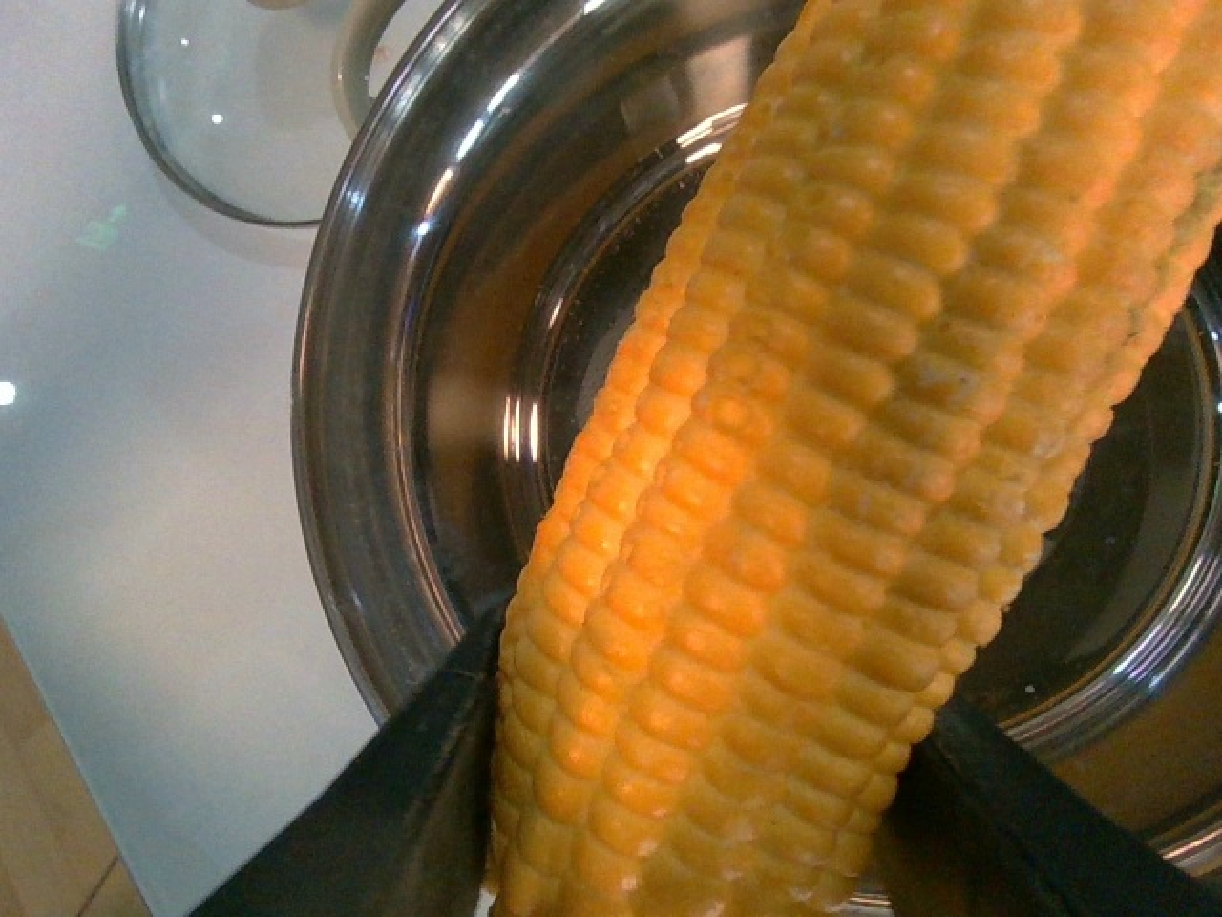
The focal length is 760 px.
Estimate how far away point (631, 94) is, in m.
0.20
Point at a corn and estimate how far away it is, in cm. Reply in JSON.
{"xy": [936, 253], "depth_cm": 6.5}
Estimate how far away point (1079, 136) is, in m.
0.06
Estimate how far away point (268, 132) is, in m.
0.35
